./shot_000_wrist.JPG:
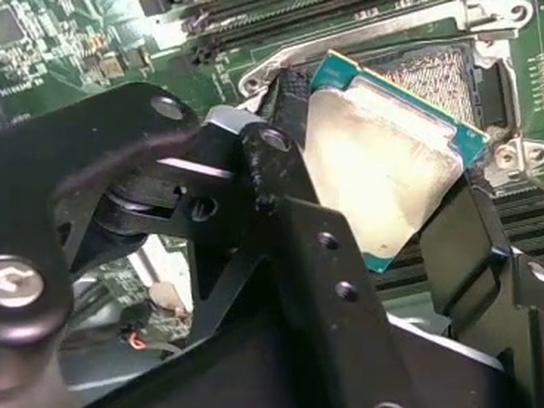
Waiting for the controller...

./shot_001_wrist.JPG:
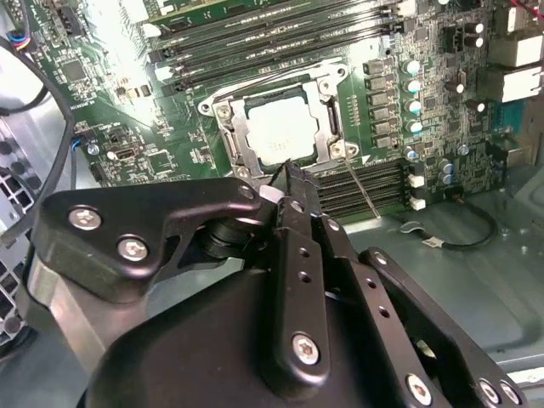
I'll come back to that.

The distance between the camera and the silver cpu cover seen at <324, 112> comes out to 0.23m.
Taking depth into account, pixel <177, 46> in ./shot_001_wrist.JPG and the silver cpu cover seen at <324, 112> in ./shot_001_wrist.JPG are 0.10m apart.
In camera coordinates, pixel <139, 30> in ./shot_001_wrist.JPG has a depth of 0.21m.
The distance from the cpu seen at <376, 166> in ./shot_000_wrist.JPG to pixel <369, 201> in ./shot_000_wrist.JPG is 0.01m.
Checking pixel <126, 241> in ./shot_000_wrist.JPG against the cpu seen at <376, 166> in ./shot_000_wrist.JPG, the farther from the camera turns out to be the cpu seen at <376, 166> in ./shot_000_wrist.JPG.
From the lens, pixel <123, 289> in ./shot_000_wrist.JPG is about 0.27m away.
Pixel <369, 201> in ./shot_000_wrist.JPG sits 0.15m from the camera.
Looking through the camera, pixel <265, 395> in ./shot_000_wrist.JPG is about 0.07m away.
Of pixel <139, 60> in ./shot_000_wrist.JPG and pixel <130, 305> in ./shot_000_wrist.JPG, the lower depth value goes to pixel <139, 60> in ./shot_000_wrist.JPG.
